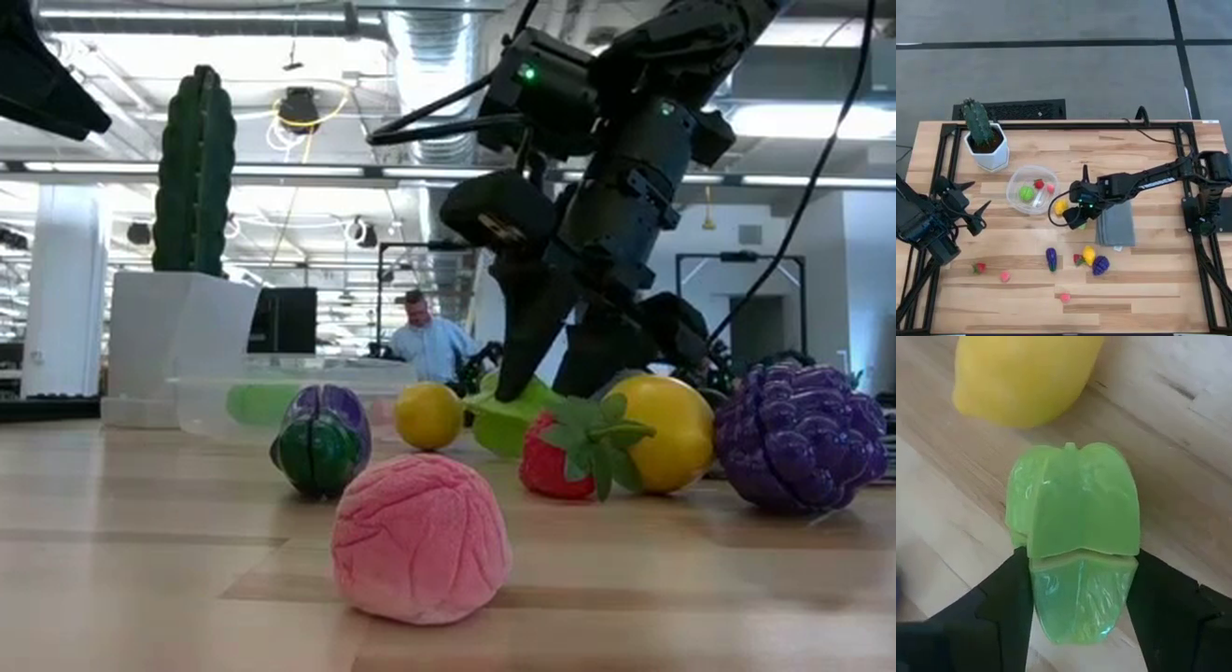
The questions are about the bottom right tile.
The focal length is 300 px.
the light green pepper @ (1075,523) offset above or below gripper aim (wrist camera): 0.8 inches up
